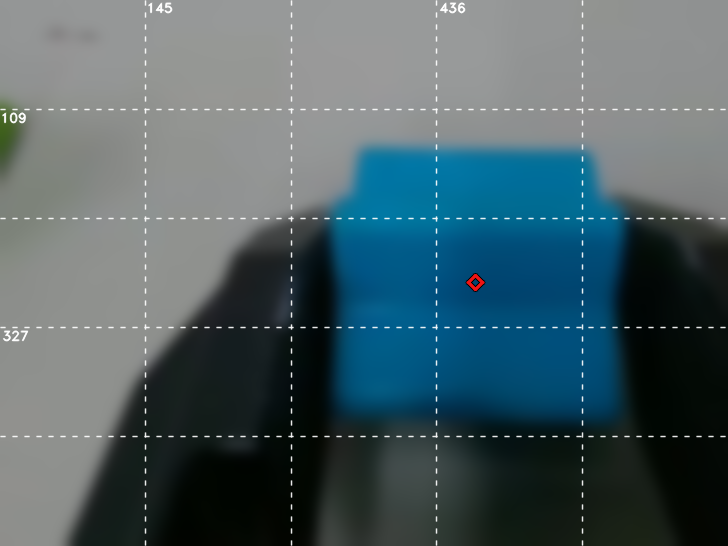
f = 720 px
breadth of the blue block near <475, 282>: 3.1 cm
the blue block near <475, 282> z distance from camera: 8.1 cm
